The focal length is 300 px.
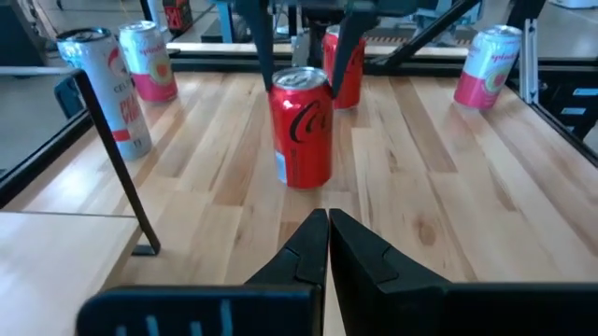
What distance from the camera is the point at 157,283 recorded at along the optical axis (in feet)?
0.892

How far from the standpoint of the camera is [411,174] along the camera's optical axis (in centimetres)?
38.7

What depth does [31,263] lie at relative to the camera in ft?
0.774

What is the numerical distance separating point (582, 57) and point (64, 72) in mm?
871

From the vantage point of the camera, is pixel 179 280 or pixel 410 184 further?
pixel 410 184

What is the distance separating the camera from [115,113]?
0.366 m

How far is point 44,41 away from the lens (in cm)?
304.5

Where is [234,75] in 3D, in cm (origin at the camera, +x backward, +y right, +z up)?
(-62.9, -13.8, 19.9)

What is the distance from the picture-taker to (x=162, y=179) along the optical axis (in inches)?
14.93

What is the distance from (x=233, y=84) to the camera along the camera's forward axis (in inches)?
23.36

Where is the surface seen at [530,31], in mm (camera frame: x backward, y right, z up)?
(-544, 417, 254)

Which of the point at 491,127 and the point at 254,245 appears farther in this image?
the point at 491,127

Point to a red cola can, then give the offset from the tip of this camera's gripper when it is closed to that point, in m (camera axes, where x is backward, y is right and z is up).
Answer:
(301, 131), offset (-0.181, -0.010, 0.057)

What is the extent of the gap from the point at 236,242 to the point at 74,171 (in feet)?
0.844

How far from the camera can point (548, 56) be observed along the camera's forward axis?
62.9 centimetres

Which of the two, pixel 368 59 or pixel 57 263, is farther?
pixel 368 59

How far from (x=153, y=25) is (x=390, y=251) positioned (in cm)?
54.8

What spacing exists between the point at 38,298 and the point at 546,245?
442mm
